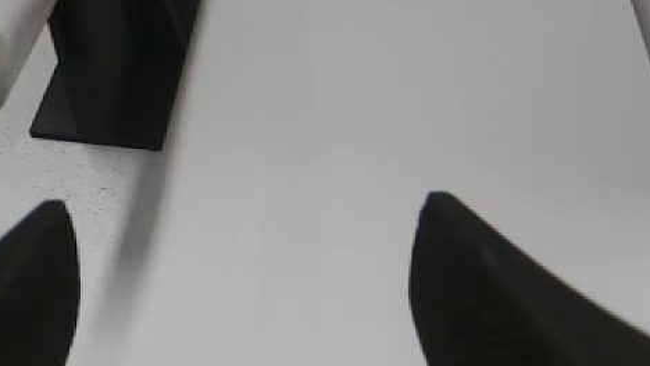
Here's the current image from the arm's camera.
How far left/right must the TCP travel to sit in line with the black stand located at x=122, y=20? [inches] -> 2.6 in left.
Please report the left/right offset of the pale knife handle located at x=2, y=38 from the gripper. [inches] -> 3.4 in left.
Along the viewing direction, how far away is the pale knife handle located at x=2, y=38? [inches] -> Roughly 9.7 in.
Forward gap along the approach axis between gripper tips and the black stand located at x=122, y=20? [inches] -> Roughly 10.6 in.
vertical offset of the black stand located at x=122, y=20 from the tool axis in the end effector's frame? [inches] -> 1.6 in down.
